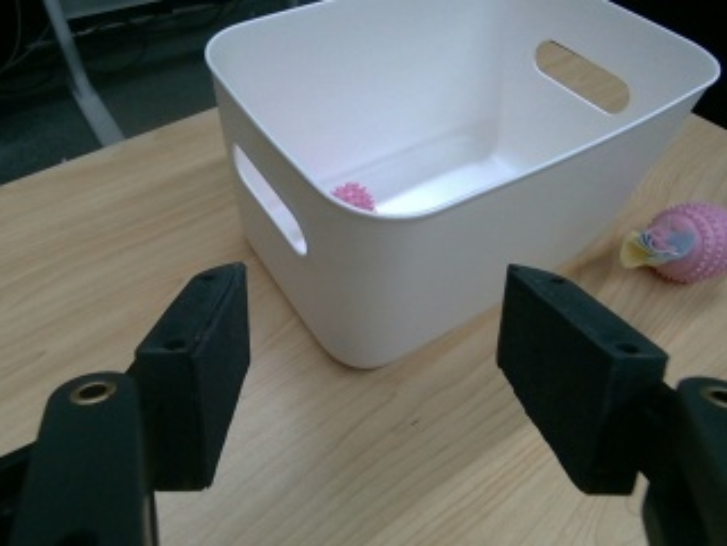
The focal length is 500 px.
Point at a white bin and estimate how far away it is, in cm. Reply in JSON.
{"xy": [389, 96], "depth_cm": 38.5}
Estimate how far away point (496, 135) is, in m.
0.433
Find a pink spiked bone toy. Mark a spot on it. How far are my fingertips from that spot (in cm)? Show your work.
Where the fingertips would meet: at (369, 306), depth ~ 11.4 cm
Pink spiked bone toy: at (696, 244), depth ~ 32.9 cm
Ahead = object depth - fingertip depth = 32.9 - 11.4 = 21.5 cm
Right of the fingertips ~ 23.8 cm
Down from the fingertips ~ -2.7 cm
Distance = sqrt(ahead**2 + right**2 + down**2) = sqrt(21.5**2 + 23.8**2 + (-2.7)**2) = 32.2 cm
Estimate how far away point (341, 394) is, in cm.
30.4
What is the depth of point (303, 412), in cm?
29.6
